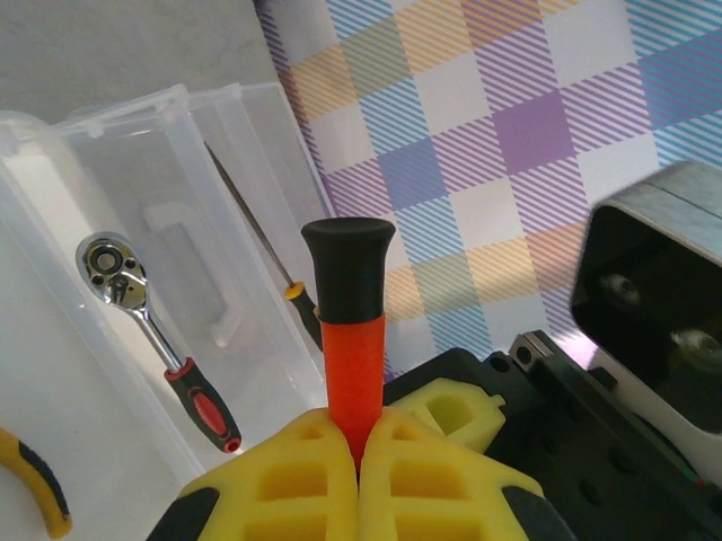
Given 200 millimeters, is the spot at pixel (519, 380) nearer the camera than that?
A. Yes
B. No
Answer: A.
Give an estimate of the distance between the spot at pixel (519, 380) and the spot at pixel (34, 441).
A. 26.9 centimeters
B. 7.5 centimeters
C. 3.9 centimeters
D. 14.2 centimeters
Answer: A.
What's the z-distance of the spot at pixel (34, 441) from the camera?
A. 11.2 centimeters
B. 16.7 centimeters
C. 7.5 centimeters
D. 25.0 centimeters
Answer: D.
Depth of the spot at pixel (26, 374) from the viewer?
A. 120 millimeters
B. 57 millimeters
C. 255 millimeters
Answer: C.
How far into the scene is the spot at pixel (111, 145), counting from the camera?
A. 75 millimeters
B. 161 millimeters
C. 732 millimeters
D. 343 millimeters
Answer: D.
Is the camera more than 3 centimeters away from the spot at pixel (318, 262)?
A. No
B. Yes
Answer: B.
